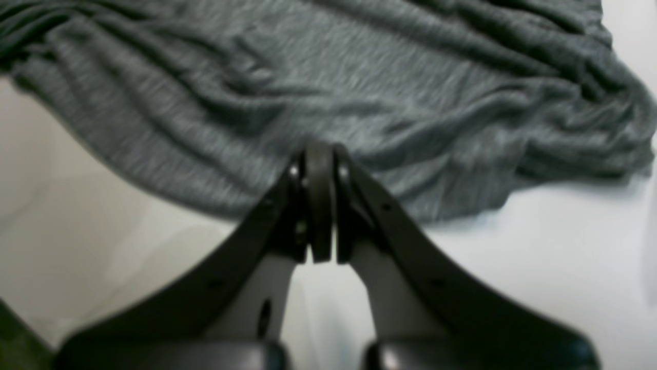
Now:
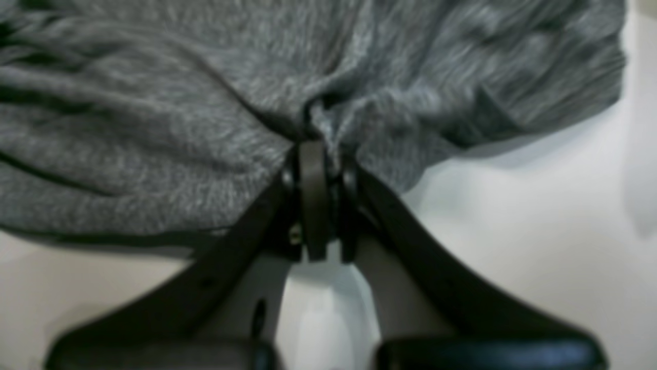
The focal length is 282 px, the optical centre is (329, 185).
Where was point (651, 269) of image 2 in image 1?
out of view
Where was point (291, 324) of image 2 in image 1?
hidden
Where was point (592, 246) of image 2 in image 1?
[624, 305]
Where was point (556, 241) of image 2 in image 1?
[597, 295]
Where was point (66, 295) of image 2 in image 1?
hidden
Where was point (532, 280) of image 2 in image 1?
[577, 323]
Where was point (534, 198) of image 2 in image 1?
[582, 257]
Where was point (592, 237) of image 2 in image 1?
[624, 298]
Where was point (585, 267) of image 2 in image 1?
[618, 321]
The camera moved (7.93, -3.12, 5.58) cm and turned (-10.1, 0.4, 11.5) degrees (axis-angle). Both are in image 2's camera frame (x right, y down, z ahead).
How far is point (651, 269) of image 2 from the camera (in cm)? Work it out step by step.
Same point in image 1: out of view, so can't triangulate
Estimated depth ≈ 18.2 cm
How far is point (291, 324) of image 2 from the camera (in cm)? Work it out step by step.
Same point in image 1: hidden, so can't triangulate
Estimated depth ≈ 15.9 cm
